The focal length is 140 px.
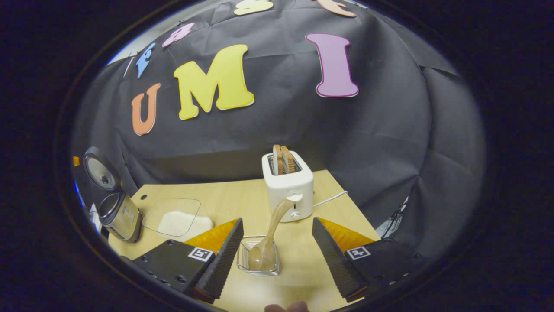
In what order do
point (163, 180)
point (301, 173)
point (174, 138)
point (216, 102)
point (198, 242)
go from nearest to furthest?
point (198, 242) < point (301, 173) < point (216, 102) < point (174, 138) < point (163, 180)

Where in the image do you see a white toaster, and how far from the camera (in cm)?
(289, 190), 31.6 cm

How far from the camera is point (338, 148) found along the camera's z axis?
1.699 ft

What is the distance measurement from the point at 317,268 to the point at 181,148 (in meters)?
0.705

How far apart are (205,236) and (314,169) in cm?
54.7

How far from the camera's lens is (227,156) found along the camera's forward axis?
1.804 feet

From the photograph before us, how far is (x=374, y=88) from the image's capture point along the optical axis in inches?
13.47

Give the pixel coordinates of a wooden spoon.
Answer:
(271, 227)

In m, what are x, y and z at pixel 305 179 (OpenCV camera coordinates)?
(0.072, 0.025, 0.316)

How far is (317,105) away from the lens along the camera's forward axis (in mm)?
414

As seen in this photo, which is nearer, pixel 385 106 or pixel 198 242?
pixel 198 242

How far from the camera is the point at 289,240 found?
0.313m

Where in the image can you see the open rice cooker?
(118, 217)

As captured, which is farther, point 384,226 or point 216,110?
point 384,226

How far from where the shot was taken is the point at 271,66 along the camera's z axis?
1.163 ft

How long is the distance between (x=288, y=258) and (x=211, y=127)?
544 mm

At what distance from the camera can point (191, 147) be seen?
1.777 ft

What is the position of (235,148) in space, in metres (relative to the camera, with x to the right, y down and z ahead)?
(-0.148, -0.090, 0.525)

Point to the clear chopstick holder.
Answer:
(243,256)

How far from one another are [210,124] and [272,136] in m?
0.246

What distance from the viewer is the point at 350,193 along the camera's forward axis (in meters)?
0.557
